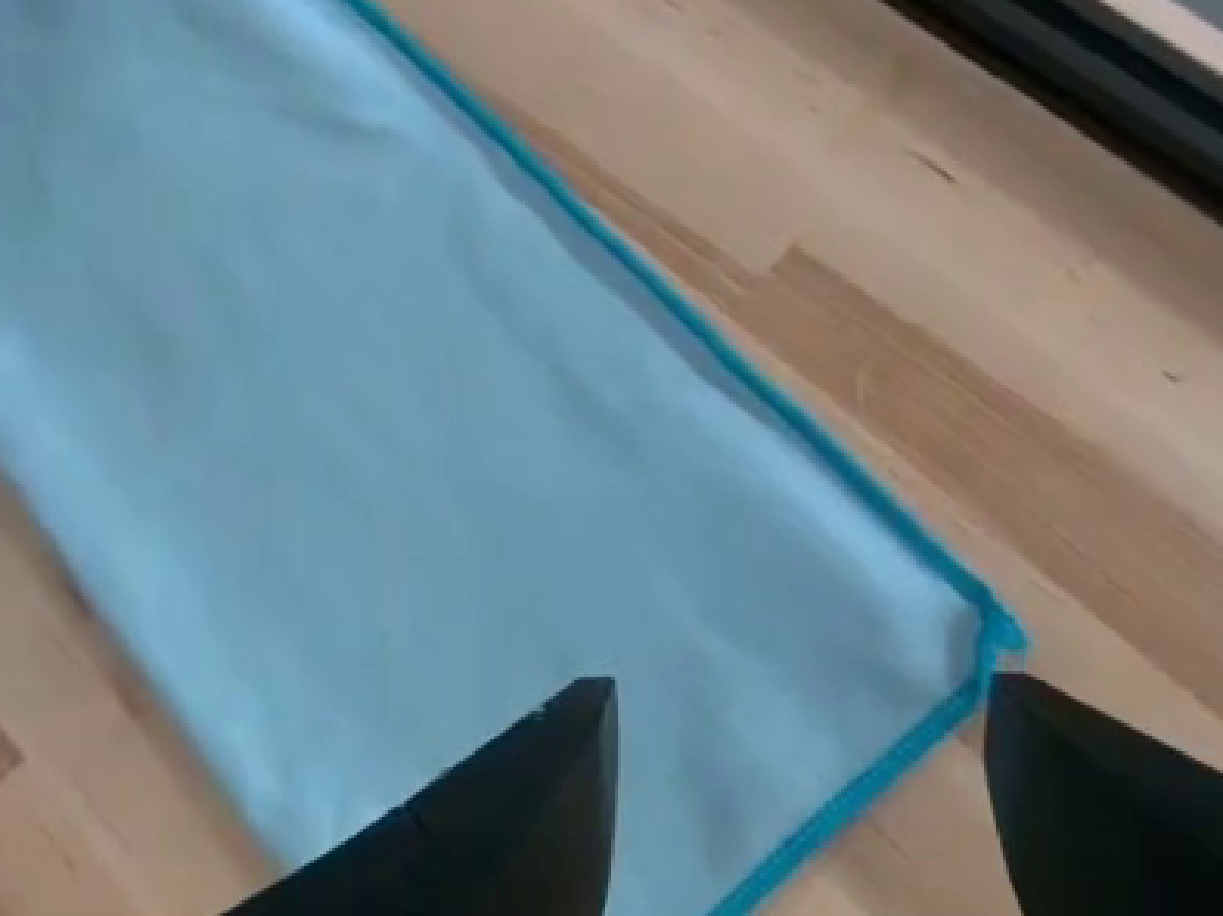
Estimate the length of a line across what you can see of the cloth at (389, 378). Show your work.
Real span ~ 17.9 cm
Edge pixels: (132, 648), (565, 194)
Span in pixels = sqrt((565 - 132)**2 + (648 - 194)**2) = 627 px
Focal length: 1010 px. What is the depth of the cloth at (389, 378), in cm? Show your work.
Distance from the camera = focal length * real span / span in pixels = 1010 * 17.9 / 627 = 28.8 cm
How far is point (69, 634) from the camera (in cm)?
28.9
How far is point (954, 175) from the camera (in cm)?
27.2
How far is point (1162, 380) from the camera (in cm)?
25.2
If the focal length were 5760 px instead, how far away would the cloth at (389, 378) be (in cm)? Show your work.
Distance from the camera = focal length * real span / span in pixels = 5760 * 17.9 / 627 = 164.4 cm
